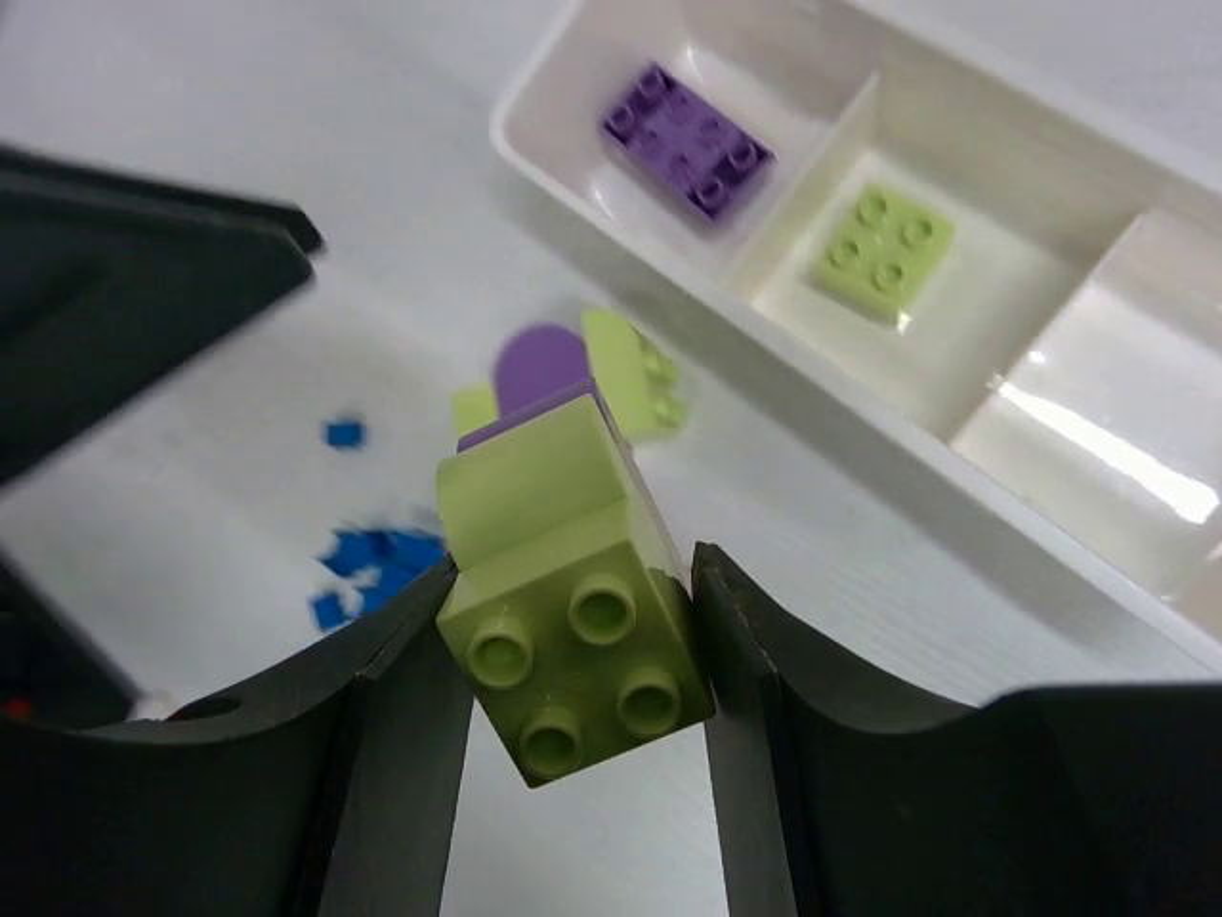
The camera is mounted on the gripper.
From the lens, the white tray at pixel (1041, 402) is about 241 mm away.
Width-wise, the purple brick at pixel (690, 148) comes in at 32 mm.
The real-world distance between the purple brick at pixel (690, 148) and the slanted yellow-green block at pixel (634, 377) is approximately 86 mm.
